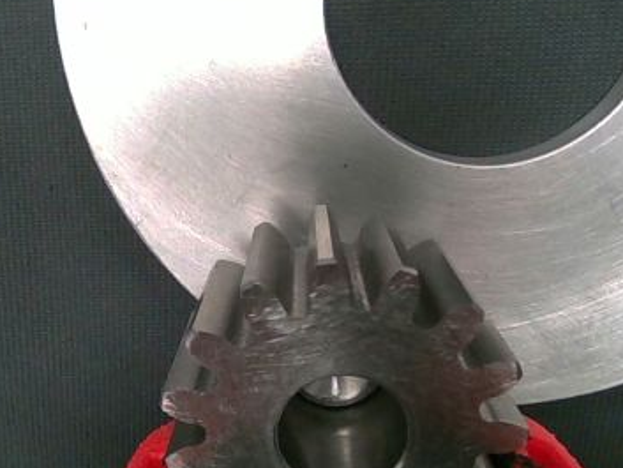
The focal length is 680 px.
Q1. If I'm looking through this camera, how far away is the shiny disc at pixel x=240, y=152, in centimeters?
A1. It's roughly 11.0 centimeters from the lens.

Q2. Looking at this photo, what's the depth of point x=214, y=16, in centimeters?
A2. It's roughly 10.4 centimeters from the lens.

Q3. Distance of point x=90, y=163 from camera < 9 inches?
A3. yes

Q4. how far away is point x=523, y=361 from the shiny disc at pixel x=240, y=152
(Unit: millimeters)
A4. I'd say 60 millimeters.

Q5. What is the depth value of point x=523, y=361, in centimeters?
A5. Its depth is about 11.8 centimeters.

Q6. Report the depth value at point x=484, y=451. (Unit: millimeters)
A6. Estimated at 77 millimeters.

